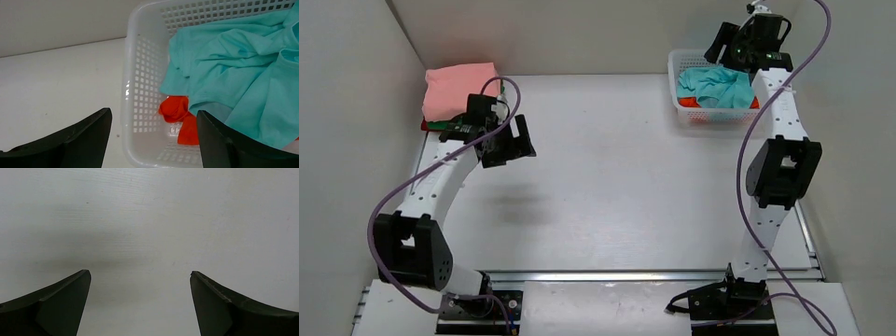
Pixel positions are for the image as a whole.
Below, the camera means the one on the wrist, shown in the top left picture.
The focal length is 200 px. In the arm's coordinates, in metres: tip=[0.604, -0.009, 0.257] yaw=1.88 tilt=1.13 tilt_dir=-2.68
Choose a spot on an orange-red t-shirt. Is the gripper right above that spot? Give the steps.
Orange-red t-shirt: pixel (177, 115)
Going straight down, the gripper lands at: (194, 127)
Error right in the picture: about -0.028 m
Error up in the picture: about 0.020 m
Picture right, in the arm's axes = (cos(yaw), sin(yaw)) = (cos(1.88), sin(1.88)) = (-0.304, 0.953)
Picture up, in the arm's axes = (-sin(yaw), cos(yaw)) = (-0.953, -0.304)
Move = error right * picture right + error up * picture up = -0.028 * (-0.304, 0.953) + 0.020 * (-0.953, -0.304) = (-0.011, -0.033) m
New position = tip + move = (0.604, -0.009) + (-0.011, -0.033) = (0.593, -0.042) m
Length of the move = sqrt((-0.011)^2 + (-0.033)^2) = 0.035 m
Lined up (within 0.02 m)? 0.035 >= 0.02, so no
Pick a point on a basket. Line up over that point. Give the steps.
Basket: pixel (136, 95)
Going straight down, the gripper lands at: (194, 127)
Error right in the picture: about -0.085 m
Error up in the picture: about 0.048 m
Picture right, in the arm's axes = (cos(yaw), sin(yaw)) = (cos(1.88), sin(1.88)) = (-0.304, 0.953)
Picture up, in the arm's axes = (-sin(yaw), cos(yaw)) = (-0.953, -0.304)
Move = error right * picture right + error up * picture up = -0.085 * (-0.304, 0.953) + 0.048 * (-0.953, -0.304) = (-0.020, -0.096) m
New position = tip + move = (0.604, -0.009) + (-0.020, -0.096) = (0.584, -0.105) m
Length of the move = sqrt((-0.020)^2 + (-0.096)^2) = 0.098 m
Lined up before the move (within 0.02 m)? 0.098 >= 0.02, so no
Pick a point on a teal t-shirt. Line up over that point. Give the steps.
Teal t-shirt: pixel (242, 75)
Going straight down, the gripper lands at: (194, 127)
Error right in the picture: about 0.081 m
Error up in the picture: about 0.081 m
Picture right, in the arm's axes = (cos(yaw), sin(yaw)) = (cos(1.88), sin(1.88)) = (-0.304, 0.953)
Picture up, in the arm's axes = (-sin(yaw), cos(yaw)) = (-0.953, -0.304)
Move = error right * picture right + error up * picture up = 0.081 * (-0.304, 0.953) + 0.081 * (-0.953, -0.304) = (-0.102, 0.053) m
New position = tip + move = (0.604, -0.009) + (-0.102, 0.053) = (0.502, 0.044) m
Length of the move = sqrt((-0.102)^2 + 0.053^2) = 0.115 m
Lined up before the move (within 0.02 m)? 0.115 >= 0.02, so no
